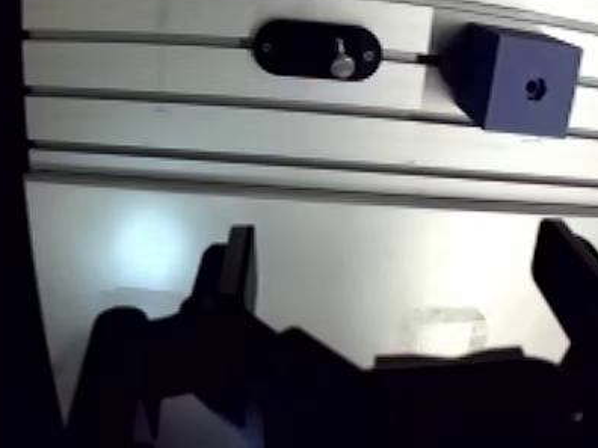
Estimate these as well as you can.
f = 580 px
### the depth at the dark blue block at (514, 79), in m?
It's roughly 0.411 metres from the lens.

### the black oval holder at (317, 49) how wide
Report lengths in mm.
Maybe 45 millimetres.

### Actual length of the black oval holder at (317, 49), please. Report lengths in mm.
It's 108 millimetres long.

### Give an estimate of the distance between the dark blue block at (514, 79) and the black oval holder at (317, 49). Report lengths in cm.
The distance is about 15.6 centimetres.

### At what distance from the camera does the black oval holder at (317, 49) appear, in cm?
The black oval holder at (317, 49) sits about 45.6 centimetres away.

